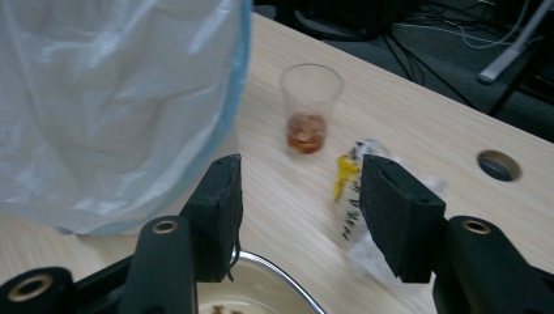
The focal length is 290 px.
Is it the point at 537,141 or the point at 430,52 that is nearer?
the point at 537,141

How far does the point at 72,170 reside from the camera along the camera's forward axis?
219mm

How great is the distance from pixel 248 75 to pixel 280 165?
0.193m

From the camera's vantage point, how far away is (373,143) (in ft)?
0.931

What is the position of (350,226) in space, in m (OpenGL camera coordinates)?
(0.071, -0.067, -0.272)

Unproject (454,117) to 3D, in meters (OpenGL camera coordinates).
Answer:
(0.256, 0.057, -0.407)

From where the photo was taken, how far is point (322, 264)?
278 millimetres

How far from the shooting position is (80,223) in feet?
0.773

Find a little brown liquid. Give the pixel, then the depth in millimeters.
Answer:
[307, 135], 342 millimeters

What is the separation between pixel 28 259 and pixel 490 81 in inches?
72.77

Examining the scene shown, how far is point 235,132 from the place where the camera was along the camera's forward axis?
38.8 centimetres

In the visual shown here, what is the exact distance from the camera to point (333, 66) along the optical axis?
0.487 meters

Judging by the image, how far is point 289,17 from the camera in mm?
1620

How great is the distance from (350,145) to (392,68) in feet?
4.478

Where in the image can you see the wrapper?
(353, 196)

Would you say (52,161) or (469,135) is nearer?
(52,161)

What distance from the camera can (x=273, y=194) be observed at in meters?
0.329

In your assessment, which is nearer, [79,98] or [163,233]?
[163,233]

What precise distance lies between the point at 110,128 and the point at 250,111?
227mm
